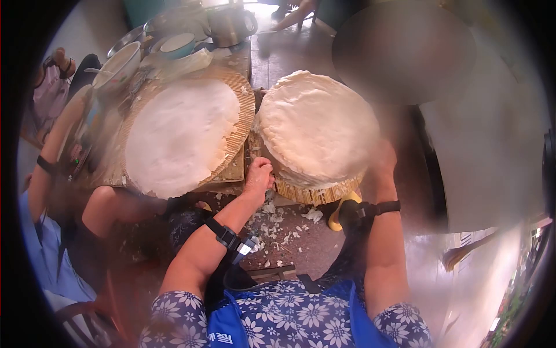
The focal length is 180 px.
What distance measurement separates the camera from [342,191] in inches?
23.20

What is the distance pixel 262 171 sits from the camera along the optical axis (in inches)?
15.85

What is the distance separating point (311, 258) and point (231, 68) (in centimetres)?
83.6

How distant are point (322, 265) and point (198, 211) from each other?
0.639m

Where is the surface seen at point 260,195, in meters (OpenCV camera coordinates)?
(-0.056, 0.049, 0.379)

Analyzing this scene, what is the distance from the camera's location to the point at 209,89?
422 millimetres

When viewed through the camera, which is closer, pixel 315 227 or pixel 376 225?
pixel 376 225

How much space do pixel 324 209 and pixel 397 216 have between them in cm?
52.9

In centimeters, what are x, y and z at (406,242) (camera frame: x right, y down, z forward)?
(71.9, 41.9, 82.8)

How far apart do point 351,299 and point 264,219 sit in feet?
2.037

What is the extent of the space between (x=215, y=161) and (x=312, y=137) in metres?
0.261

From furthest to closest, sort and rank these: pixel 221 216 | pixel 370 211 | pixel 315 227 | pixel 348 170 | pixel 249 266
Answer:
pixel 315 227 > pixel 249 266 > pixel 348 170 > pixel 370 211 > pixel 221 216

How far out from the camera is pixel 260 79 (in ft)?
3.436

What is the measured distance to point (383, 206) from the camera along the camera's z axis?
0.352 metres

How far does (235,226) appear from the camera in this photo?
0.340 m

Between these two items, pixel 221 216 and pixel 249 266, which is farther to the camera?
pixel 249 266

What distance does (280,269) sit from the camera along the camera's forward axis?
0.724m

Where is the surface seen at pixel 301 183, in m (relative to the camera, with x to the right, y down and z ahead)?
(0.045, 0.032, 0.539)

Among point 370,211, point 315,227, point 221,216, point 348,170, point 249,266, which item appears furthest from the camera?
point 315,227

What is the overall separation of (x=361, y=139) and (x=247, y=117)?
0.330 m

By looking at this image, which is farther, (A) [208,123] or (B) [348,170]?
(B) [348,170]

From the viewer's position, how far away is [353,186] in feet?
1.983

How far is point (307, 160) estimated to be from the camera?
0.453 meters
